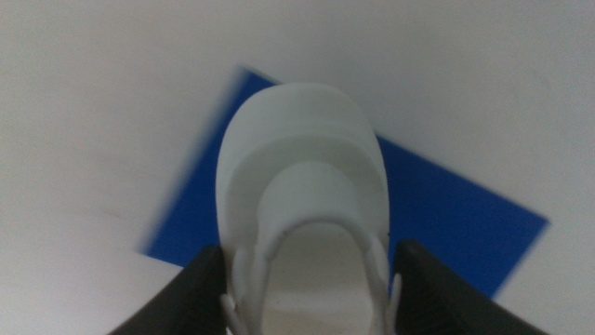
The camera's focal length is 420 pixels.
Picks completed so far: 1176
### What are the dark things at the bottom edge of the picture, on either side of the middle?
They are the fingers of a gripper.

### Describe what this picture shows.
A blurry close-up shows a smooth, rounded whitish object between two dark gripper fingers, with a flat blue four-sided patch behind it on a pale surface.

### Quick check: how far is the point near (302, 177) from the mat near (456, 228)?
11.7 centimeters

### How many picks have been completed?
1176 picks have been completed so far.

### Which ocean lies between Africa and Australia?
The Indian Ocean lies between Africa and Australia.

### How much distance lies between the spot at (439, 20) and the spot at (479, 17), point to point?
1.8 centimeters

